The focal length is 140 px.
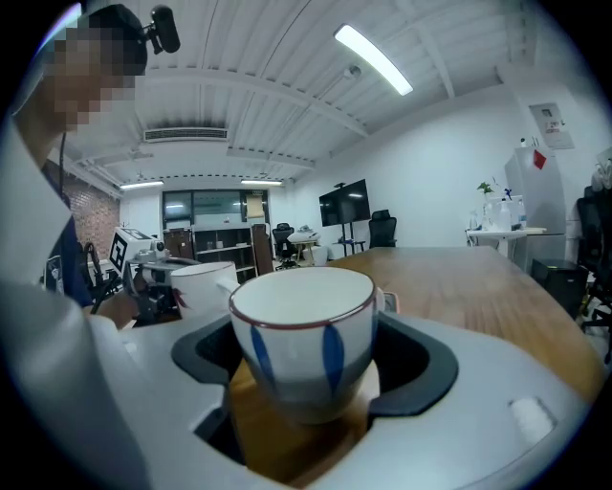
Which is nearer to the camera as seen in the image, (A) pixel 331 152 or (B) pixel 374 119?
(B) pixel 374 119

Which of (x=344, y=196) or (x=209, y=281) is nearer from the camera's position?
(x=209, y=281)

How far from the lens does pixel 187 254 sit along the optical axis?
4.205ft

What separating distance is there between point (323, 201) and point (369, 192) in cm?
101.8

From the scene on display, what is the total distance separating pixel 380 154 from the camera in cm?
230.5

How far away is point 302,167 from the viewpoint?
12.152 ft

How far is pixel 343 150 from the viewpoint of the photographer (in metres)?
2.985

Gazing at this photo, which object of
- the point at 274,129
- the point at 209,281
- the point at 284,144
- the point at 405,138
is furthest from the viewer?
the point at 284,144

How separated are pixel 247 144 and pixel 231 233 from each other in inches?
84.52

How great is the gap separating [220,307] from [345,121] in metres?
2.916

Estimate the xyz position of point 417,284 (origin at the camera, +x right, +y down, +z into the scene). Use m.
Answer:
(0.222, 0.089, 0.250)

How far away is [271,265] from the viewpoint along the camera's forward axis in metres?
2.132

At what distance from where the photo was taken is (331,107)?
1.825 metres

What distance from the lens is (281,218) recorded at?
15.503 ft

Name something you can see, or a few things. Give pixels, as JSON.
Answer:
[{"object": "wall notice", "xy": [547, 120]}]

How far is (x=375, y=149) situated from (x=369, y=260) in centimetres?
281.1

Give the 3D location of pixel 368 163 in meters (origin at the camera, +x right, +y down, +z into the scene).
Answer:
(1.177, -1.555, 2.540)

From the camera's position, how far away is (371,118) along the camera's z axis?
205.9 cm
